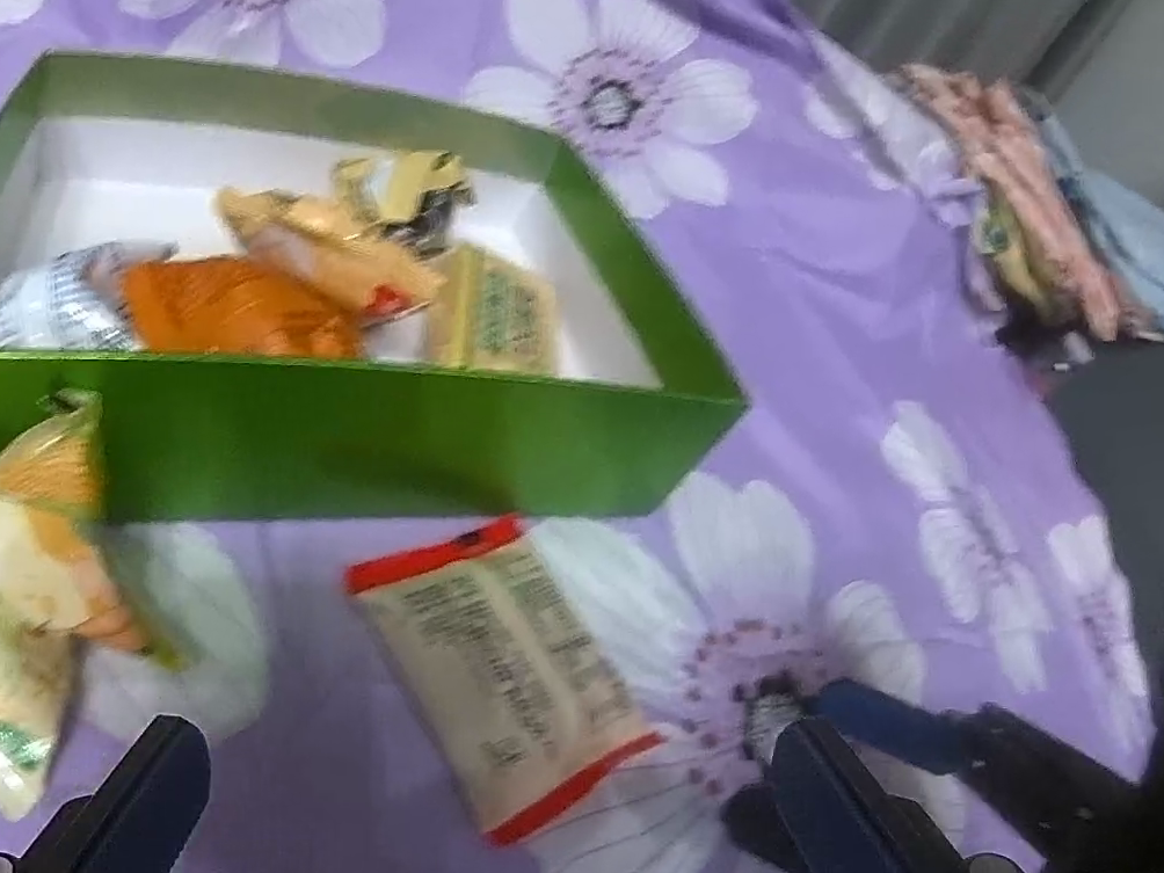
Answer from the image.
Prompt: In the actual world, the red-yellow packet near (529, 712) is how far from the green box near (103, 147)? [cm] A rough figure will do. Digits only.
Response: 30

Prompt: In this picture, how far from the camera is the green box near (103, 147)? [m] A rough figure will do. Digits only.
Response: 0.26

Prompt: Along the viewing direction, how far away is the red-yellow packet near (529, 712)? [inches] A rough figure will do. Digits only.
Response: 8

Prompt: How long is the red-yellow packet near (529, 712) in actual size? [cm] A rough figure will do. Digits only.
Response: 9

